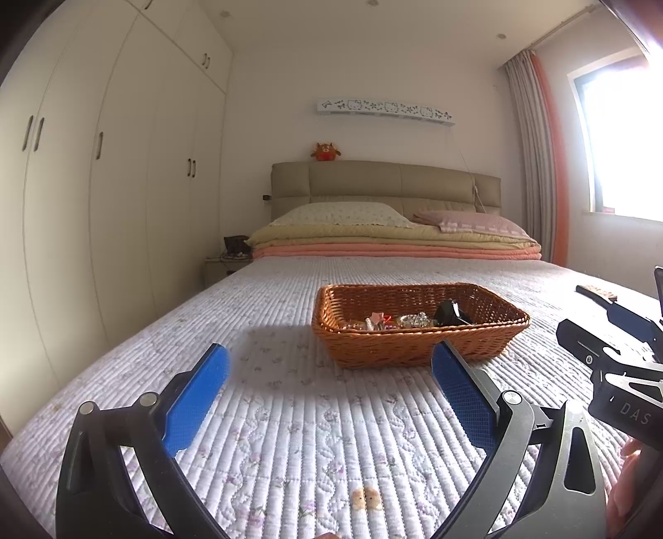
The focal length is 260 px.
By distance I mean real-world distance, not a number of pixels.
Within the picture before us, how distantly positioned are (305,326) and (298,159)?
1758 mm

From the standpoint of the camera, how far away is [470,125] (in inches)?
68.15

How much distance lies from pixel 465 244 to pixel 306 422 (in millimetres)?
1304

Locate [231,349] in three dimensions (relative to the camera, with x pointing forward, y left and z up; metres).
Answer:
(0.322, 0.137, -0.102)

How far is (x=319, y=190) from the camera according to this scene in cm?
174.6

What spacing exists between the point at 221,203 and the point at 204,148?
0.498 metres

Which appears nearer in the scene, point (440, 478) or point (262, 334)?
point (440, 478)

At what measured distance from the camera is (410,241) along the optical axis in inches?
48.48

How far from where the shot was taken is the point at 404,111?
1689 millimetres

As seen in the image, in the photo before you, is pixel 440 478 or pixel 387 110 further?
pixel 387 110

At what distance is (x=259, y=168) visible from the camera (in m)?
1.864

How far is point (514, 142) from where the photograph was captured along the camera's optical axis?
1.734m

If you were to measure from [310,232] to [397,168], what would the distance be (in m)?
0.957

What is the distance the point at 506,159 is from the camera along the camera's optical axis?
177.8 cm

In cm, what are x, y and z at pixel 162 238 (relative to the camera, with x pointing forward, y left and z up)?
(121.4, 95.9, 20.8)

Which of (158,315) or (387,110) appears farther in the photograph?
(387,110)

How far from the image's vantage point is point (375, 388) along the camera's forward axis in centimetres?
24.8

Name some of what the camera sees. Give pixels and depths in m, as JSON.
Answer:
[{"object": "brown wicker basket", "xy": [419, 344], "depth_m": 0.255}]
